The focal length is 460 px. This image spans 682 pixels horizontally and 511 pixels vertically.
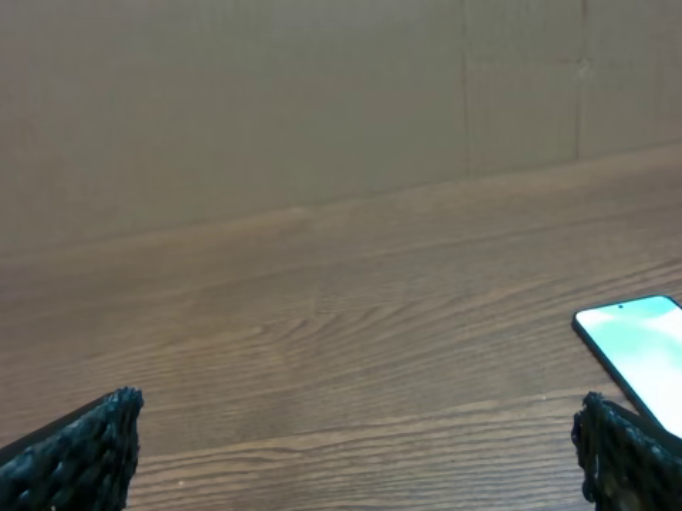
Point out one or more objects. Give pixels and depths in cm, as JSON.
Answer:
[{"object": "cardboard-coloured wall", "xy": [334, 98], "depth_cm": 56.2}]

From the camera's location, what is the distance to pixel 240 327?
41.1 centimetres

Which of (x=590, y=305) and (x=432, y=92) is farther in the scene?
(x=432, y=92)

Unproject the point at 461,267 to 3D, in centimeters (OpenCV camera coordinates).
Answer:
(11.3, 1.1, 42.8)

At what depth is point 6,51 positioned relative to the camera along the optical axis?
1.757 feet

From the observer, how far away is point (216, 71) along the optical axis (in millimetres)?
547

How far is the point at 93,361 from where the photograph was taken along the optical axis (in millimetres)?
407

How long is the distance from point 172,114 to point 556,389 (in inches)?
20.12

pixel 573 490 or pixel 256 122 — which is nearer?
pixel 573 490

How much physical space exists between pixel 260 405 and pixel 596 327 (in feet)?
0.802

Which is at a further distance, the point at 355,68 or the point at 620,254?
the point at 355,68

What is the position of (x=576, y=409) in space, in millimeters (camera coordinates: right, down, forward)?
(144, 94, 274)

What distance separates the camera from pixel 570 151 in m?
0.594

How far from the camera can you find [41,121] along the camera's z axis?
57.1cm

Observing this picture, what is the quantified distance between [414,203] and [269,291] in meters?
0.220

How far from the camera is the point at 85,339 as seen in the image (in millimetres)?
437

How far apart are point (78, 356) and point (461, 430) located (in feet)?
1.094

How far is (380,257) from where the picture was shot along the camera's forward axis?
0.469 m
